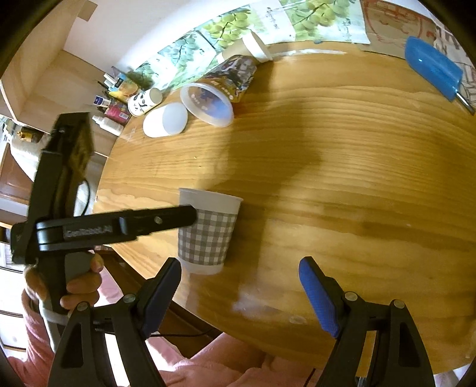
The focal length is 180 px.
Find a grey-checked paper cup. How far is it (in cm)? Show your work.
Pixel: (204, 242)
Edge pixels: (179, 229), (231, 236)
Span in the image = √((231 - 179)² + (236 - 229)²) = 52 px
Actual span ≈ 5.4 cm
Distance from the camera = focal length × actual span / span in the image = 180 × 5.4 / 52 = 18.7 cm
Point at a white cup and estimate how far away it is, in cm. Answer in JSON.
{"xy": [139, 104], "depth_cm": 37.4}
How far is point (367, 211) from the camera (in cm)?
15.0
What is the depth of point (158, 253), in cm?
27.5
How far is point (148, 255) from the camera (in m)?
0.288
